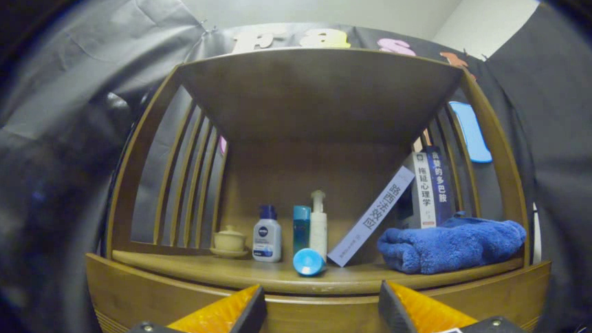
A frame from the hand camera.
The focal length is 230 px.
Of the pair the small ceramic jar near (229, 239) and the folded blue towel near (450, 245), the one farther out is the small ceramic jar.
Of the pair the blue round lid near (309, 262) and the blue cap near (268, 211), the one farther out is the blue cap.
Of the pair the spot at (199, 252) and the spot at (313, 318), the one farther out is the spot at (199, 252).
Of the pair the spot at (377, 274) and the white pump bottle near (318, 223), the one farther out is the white pump bottle near (318, 223).
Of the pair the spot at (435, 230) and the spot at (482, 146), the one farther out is the spot at (482, 146).
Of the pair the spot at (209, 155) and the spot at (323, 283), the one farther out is the spot at (209, 155).
